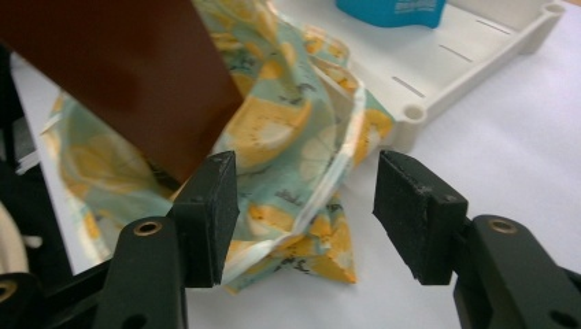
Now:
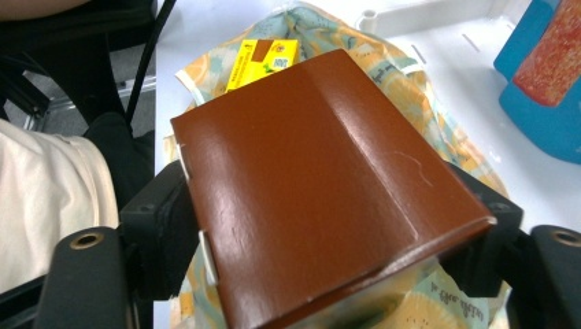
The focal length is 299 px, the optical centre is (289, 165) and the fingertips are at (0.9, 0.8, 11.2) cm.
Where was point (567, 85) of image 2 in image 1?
out of view
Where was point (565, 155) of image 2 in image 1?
[391, 21]
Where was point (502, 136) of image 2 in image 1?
[346, 27]
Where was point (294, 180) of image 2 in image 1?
out of view
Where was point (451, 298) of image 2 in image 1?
[299, 100]
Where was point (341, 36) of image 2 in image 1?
out of view
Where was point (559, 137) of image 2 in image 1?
[380, 8]
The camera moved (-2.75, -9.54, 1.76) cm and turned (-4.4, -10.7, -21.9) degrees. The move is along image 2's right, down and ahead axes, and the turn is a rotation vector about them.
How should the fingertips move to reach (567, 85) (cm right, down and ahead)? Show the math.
In image 1: out of view, so can't triangulate
Depth by eye ≈ 22.7 cm
Right of the camera ≈ 21.4 cm
Down from the camera ≈ -6.1 cm
Offset = (right, down, depth) - fingertips = (21.4, -6.1, 22.7) - (0.9, 0.8, 11.2) = (20.5, -6.9, 11.5) cm
Would the fingertips close on that exact spot? no
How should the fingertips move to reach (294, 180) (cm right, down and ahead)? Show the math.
In image 1: out of view, so can't triangulate
Depth by eye ≈ 7.5 cm
Right of the camera = (x - centre x) * depth / focal length = (294 - 289) * 7.5 / 299 = 0.1 cm
Down from the camera = (y - centre y) * depth / focal length = (180 - 165) * 7.5 / 299 = 0.4 cm
Offset = (right, down, depth) - fingertips = (0.1, 0.4, 7.5) - (0.9, 0.8, 11.2) = (-0.8, -0.4, -3.7) cm
Would the fingertips close on that exact spot? maybe
